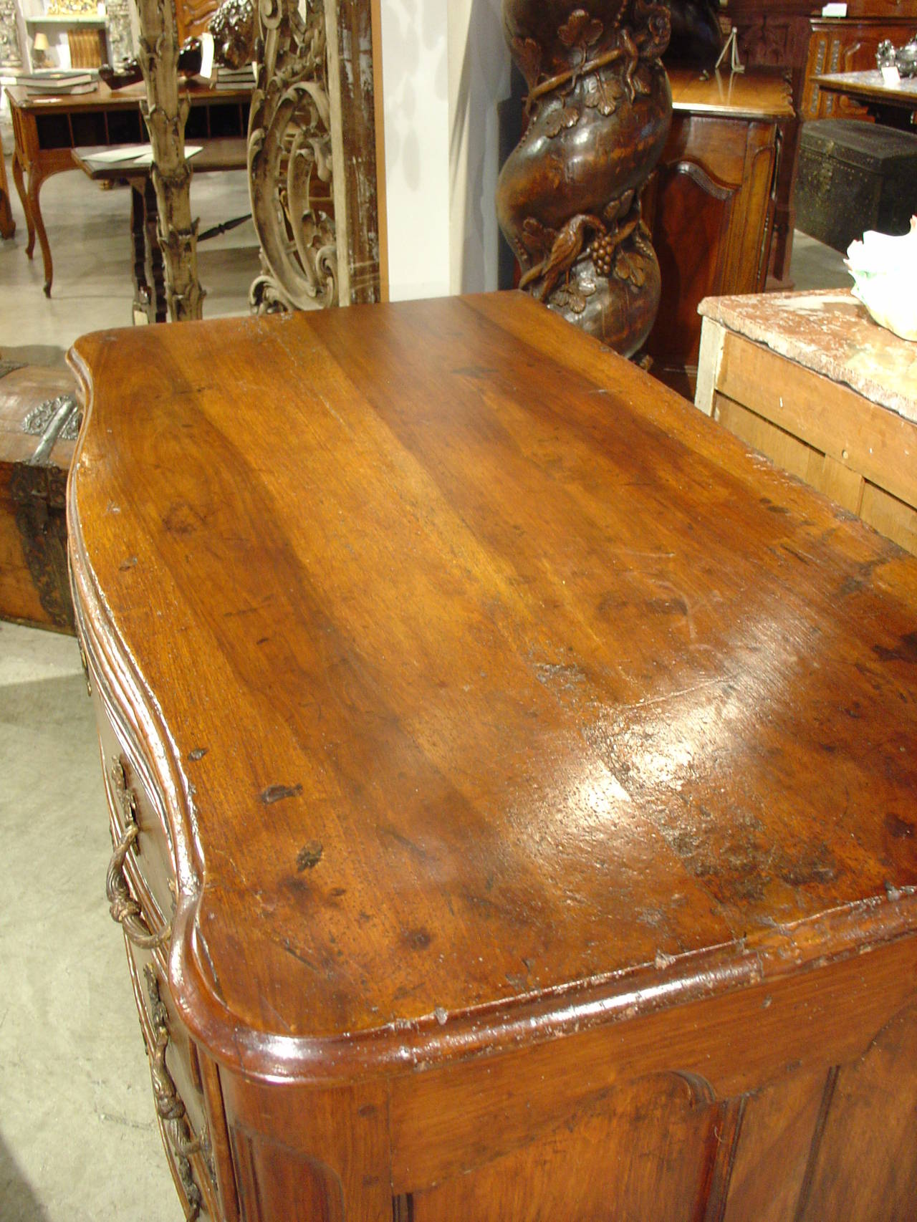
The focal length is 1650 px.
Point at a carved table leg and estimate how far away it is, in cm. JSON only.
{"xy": [140, 253], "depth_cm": 413.9}
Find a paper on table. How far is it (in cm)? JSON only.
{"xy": [133, 154], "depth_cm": 413.0}
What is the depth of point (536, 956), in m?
1.552
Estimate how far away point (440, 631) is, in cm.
176.8
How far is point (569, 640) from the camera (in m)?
1.756
